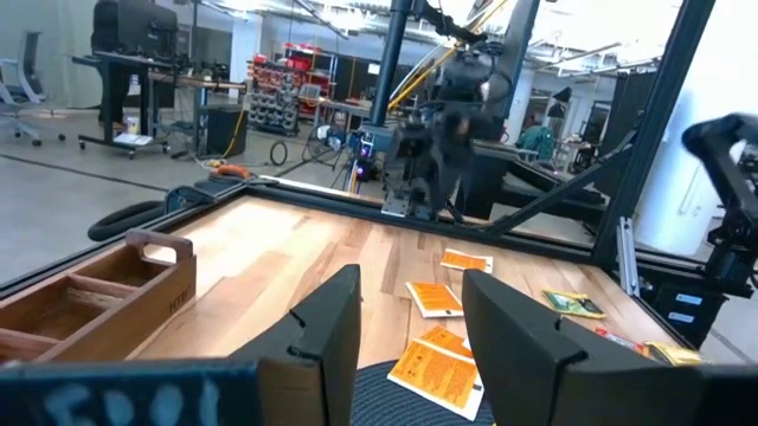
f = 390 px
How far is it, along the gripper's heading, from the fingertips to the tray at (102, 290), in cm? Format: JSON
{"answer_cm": 14.5}

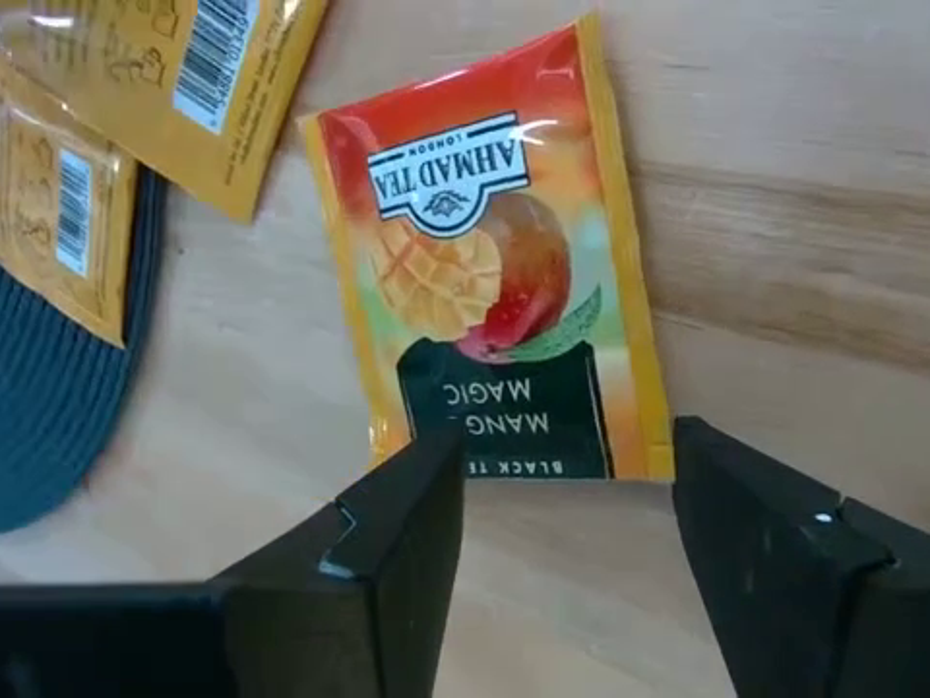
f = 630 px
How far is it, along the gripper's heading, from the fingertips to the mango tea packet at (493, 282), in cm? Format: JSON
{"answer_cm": 1.4}

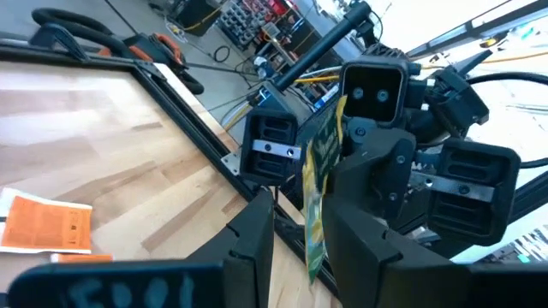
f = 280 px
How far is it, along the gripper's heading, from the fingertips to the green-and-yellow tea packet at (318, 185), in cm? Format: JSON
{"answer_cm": 0.9}

